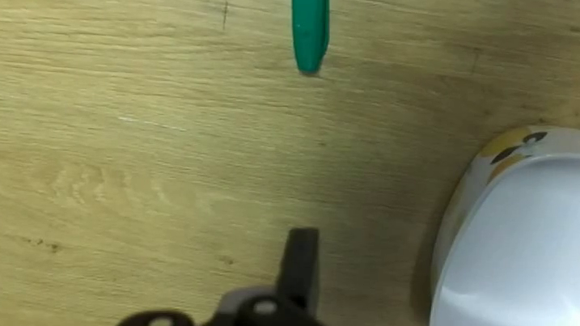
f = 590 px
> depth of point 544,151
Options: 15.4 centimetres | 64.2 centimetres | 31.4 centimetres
31.4 centimetres
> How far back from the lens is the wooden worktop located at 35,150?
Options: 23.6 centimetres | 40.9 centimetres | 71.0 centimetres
40.9 centimetres
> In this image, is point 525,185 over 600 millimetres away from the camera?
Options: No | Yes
No
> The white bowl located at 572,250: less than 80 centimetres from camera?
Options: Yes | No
Yes
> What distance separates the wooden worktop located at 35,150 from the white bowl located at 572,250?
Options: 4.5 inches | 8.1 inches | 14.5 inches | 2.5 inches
14.5 inches
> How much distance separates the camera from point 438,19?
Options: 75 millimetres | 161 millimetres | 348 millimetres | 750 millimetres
348 millimetres
